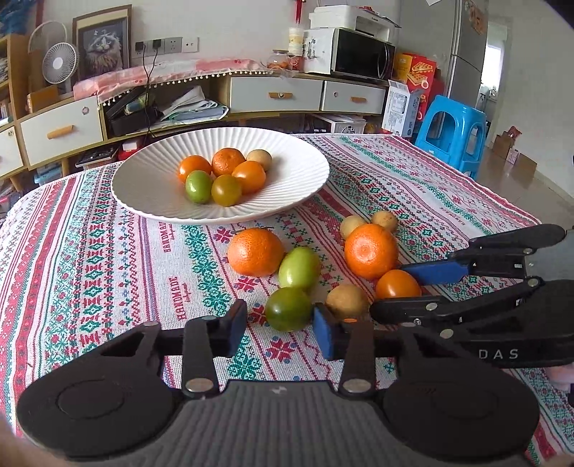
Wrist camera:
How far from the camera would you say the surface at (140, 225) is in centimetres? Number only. 22.0
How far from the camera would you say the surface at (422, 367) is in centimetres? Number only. 6.2
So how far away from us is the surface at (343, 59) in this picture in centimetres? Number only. 104.6
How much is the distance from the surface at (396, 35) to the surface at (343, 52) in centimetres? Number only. 46.8
